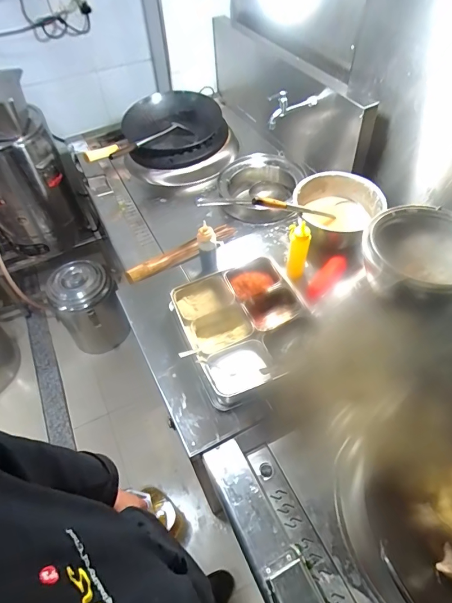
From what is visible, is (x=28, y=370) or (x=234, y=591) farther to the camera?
(x=28, y=370)

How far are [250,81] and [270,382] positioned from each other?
141.0cm

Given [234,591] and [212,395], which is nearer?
[212,395]

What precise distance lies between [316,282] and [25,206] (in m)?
1.114

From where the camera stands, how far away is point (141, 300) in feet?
3.195

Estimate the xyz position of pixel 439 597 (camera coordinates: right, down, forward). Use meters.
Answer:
(0.345, 0.477, 0.595)

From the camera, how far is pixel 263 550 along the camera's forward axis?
65.0cm

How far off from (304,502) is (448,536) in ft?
0.805

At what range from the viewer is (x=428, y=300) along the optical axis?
0.864 m

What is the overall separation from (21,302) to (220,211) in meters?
1.096

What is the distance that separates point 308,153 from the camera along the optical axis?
4.525 ft

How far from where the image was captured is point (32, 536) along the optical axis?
0.895 ft

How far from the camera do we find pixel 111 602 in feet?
0.965

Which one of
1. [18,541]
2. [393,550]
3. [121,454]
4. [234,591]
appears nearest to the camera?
[18,541]

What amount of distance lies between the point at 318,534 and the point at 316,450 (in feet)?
0.487

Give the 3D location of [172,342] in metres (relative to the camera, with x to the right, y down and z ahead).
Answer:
(-0.128, 0.099, 0.888)

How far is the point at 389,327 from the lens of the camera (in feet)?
3.039

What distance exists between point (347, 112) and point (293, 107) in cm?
27.9

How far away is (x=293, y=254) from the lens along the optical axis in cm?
95.4

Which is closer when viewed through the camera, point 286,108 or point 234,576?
point 286,108

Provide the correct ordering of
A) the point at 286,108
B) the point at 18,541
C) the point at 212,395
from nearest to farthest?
the point at 18,541 → the point at 212,395 → the point at 286,108

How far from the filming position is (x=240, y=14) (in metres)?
1.495

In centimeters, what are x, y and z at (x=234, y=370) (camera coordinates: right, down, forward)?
(1.7, 14.9, 79.1)
